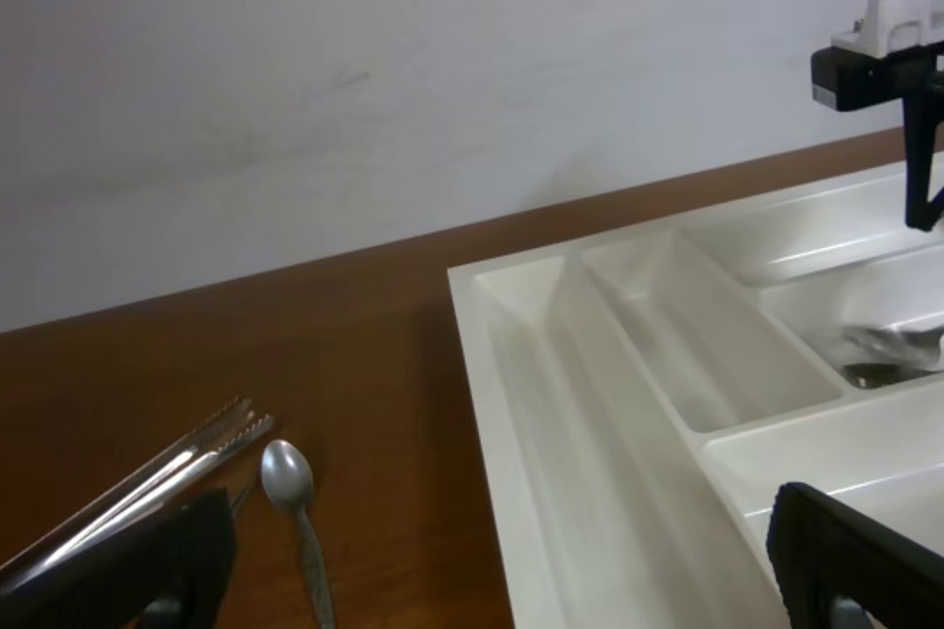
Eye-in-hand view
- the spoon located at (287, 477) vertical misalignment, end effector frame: down by 152 mm
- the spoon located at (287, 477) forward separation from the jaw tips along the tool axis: 177 mm
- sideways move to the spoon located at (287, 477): left by 123 mm
